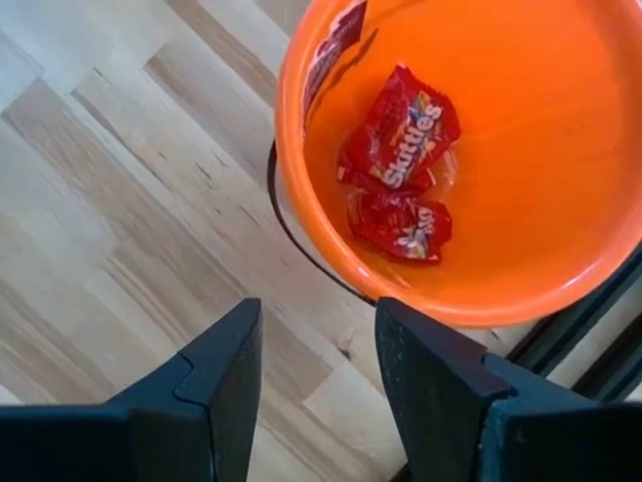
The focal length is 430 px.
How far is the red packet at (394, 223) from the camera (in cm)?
27.1
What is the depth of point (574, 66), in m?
0.205
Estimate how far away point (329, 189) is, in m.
0.293
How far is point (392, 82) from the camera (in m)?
0.276
